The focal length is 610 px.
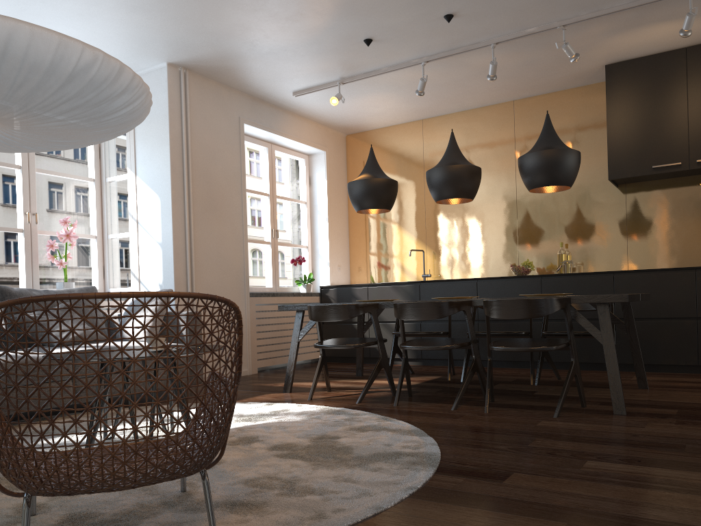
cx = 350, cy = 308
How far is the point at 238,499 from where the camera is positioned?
2.09 meters

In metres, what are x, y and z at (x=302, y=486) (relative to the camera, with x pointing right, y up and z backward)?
(-0.18, -0.65, -2.22)

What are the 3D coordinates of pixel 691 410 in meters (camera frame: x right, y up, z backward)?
(1.95, -0.58, -3.46)

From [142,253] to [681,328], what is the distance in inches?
185

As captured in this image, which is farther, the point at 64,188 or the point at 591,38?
the point at 64,188

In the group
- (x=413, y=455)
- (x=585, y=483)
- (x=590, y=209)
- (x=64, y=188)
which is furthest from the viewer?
(x=64, y=188)

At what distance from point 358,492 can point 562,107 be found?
534 cm

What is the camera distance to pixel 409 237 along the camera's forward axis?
7.17 metres

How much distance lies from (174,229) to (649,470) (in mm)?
4155

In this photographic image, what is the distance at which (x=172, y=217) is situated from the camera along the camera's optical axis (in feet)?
17.1

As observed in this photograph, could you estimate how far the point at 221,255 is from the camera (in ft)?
18.7

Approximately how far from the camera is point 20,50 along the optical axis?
2.04 metres

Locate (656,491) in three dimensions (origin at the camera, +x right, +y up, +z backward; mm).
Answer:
(1041, -623, -2063)

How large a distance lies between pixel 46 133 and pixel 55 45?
2.06 ft

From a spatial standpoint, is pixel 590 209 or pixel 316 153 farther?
pixel 316 153

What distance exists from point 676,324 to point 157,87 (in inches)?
192

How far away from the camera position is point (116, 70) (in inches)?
91.6

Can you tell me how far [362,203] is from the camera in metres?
4.76

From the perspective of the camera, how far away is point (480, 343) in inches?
236

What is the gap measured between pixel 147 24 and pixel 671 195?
15.7 ft

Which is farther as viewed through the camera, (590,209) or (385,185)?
(590,209)

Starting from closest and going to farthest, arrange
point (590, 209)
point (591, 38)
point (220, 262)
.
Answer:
point (591, 38), point (220, 262), point (590, 209)

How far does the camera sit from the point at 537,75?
18.9 feet
